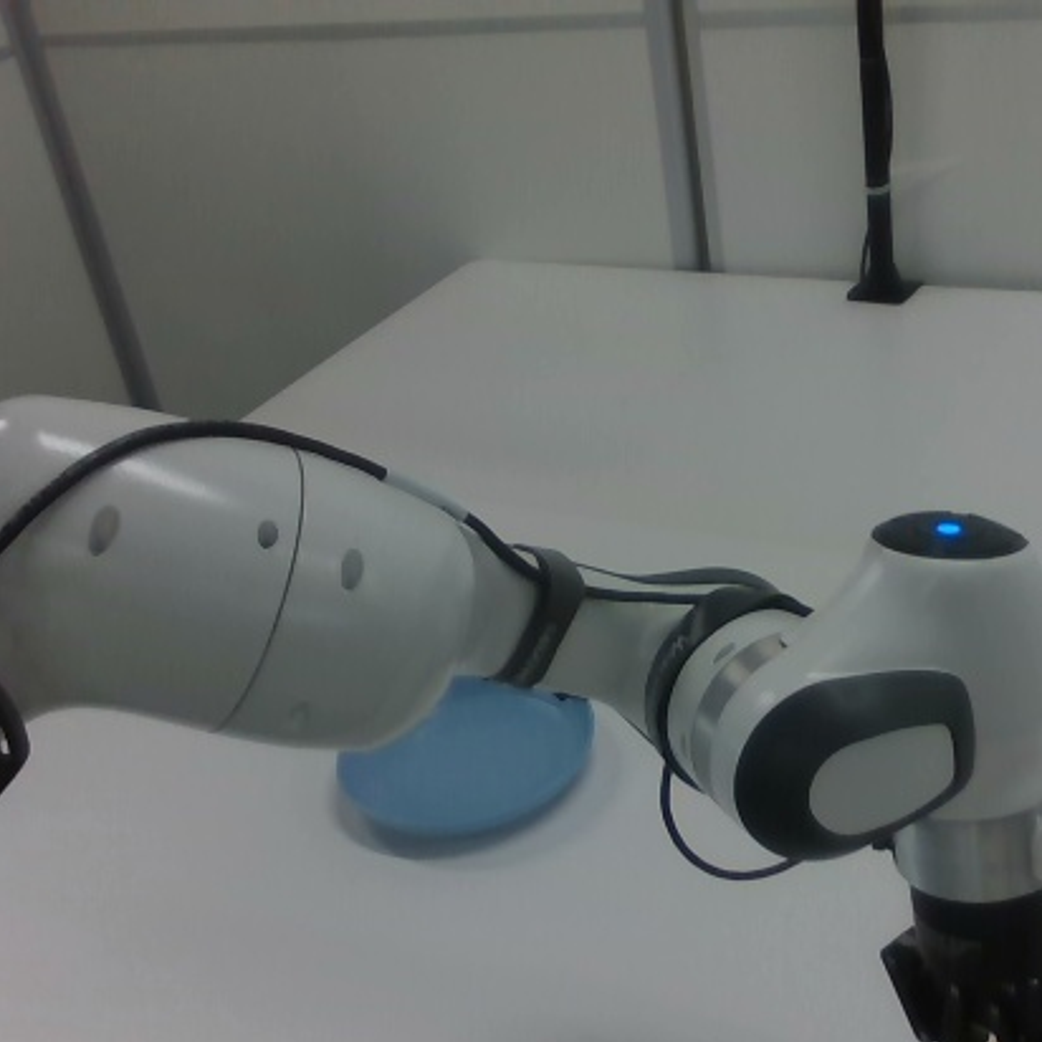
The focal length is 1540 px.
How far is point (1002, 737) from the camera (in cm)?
68.7
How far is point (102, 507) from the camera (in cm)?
50.2
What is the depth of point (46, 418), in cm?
51.1
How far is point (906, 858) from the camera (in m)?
0.740
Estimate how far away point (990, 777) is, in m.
0.697
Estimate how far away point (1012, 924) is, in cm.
73.5
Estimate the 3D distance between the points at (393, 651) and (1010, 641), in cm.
27.9
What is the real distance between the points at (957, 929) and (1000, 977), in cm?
3.3
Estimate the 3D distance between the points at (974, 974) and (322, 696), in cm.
37.7
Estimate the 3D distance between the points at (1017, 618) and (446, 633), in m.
0.258
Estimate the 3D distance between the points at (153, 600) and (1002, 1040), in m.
0.492
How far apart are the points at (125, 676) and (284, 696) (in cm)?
5.3
